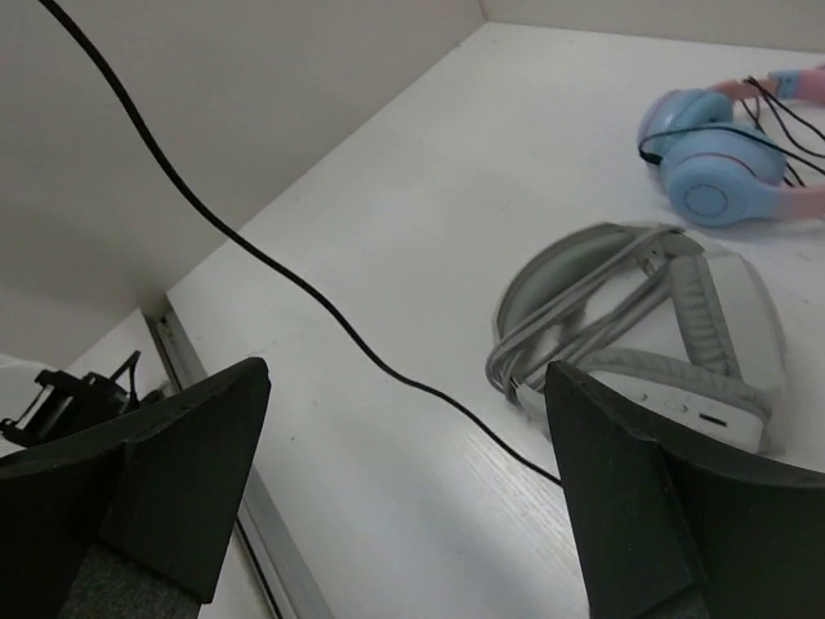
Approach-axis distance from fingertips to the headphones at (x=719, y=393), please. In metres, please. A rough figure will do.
0.06

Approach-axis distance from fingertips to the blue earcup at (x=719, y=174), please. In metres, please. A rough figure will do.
0.25

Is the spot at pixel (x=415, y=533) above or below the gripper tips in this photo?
below

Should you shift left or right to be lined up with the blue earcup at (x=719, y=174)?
right

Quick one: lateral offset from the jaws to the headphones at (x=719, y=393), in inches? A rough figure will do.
right 7

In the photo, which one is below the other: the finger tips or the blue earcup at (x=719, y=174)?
the finger tips

